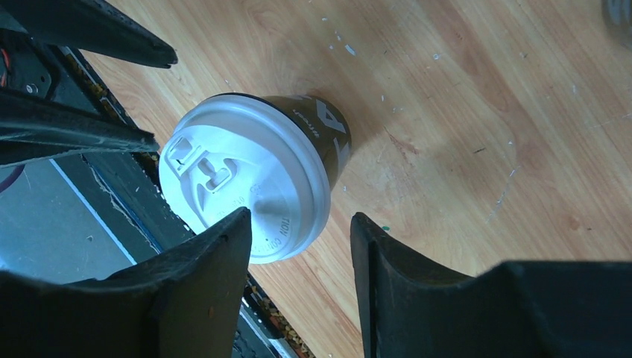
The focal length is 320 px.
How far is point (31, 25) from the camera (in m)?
0.120
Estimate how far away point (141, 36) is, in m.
0.125
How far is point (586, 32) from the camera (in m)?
0.162
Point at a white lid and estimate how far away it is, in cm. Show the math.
Location: (240, 160)
Edge pixels: (173, 133), (324, 224)
Apparent size = √((324 − 173)² + (224 − 133)²) = 176 px
True size ≈ 8.1 cm
Distance = focal length × true size ÷ apparent size = 320 × 8.1 ÷ 176 = 14.7 cm
